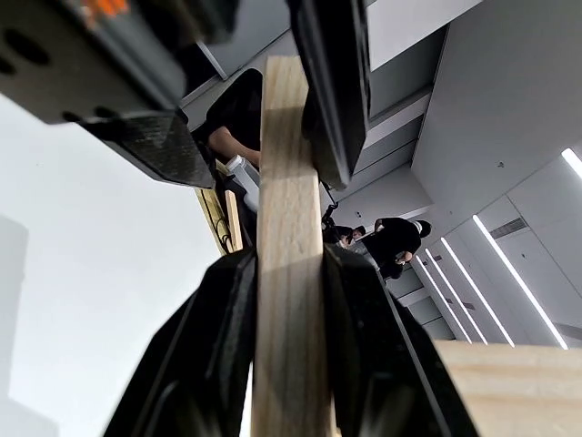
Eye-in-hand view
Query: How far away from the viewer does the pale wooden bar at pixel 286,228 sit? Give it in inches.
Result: 3.6
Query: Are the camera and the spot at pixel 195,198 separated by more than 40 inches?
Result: nope
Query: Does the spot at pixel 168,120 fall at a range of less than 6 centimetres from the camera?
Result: nope
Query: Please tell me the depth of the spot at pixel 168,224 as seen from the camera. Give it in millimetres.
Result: 372
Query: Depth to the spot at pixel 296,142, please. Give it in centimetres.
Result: 11.1
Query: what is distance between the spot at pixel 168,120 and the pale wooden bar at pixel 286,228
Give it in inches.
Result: 2.4
